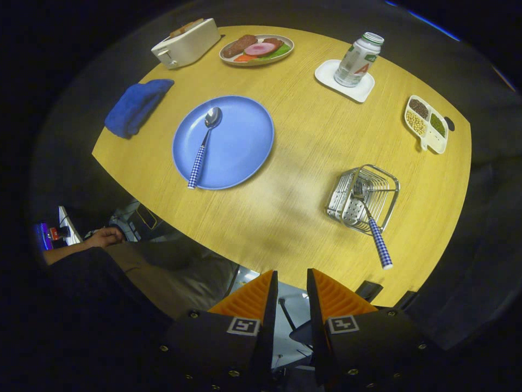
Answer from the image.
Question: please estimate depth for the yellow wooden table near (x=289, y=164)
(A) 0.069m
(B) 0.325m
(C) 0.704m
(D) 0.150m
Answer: (B)

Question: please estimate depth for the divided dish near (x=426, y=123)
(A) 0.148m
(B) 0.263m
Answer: (B)

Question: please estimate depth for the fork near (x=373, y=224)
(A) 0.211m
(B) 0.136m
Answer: (A)

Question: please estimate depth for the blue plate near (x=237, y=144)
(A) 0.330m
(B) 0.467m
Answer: (A)

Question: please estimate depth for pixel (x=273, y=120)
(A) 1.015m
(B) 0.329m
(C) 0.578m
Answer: (B)

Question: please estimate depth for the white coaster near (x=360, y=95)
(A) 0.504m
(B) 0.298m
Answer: (B)

